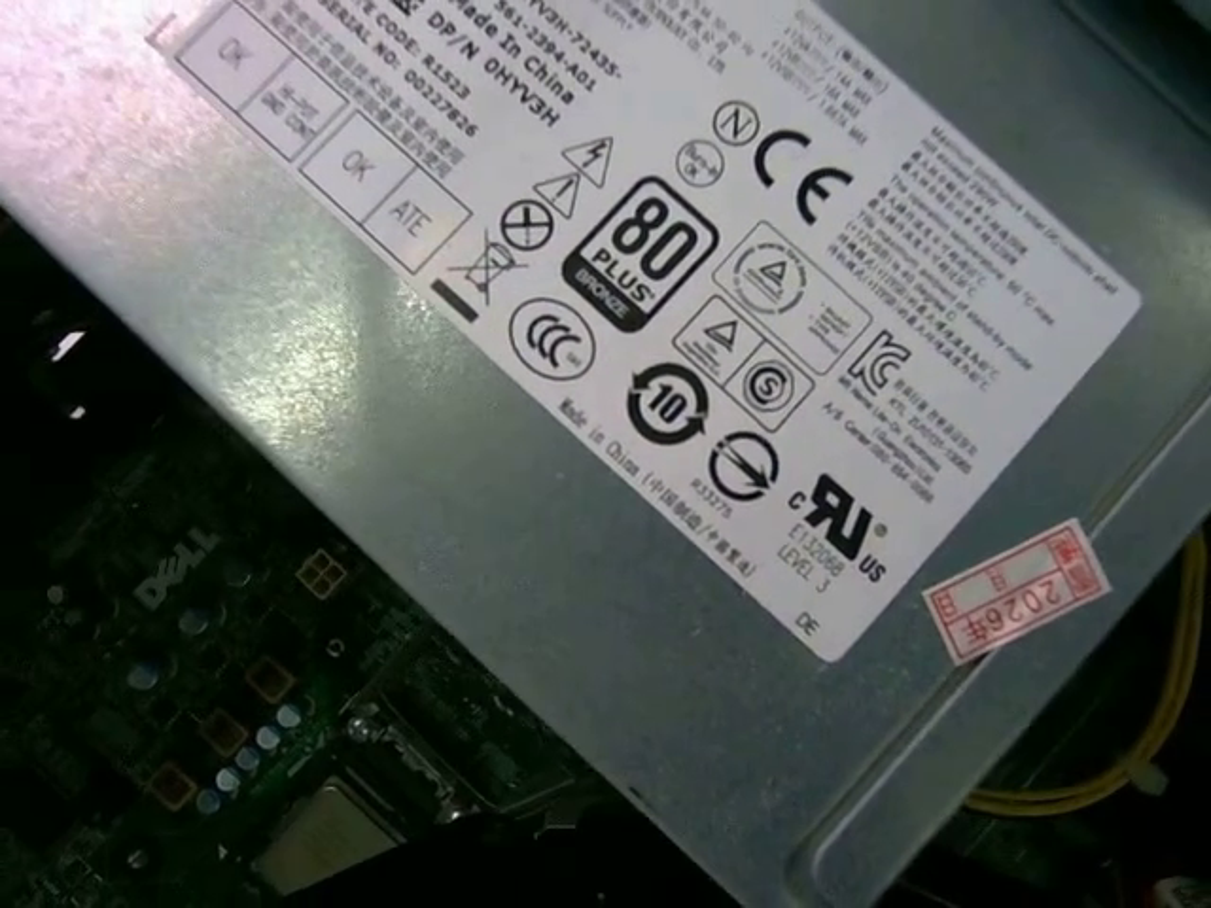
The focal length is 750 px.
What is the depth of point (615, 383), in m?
0.063
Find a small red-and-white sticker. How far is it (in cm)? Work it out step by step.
Location: (1032, 585)
Edges: (941, 630), (1095, 553)
Apparent size = √((1095 − 941)² + (630 − 553)²) = 172 px
Real size ≈ 1.5 cm
Depth = focal length × real size / apparent size = 750 × 1.5 / 172 = 6.5 cm
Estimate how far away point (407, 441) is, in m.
0.063
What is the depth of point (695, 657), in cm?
6.2
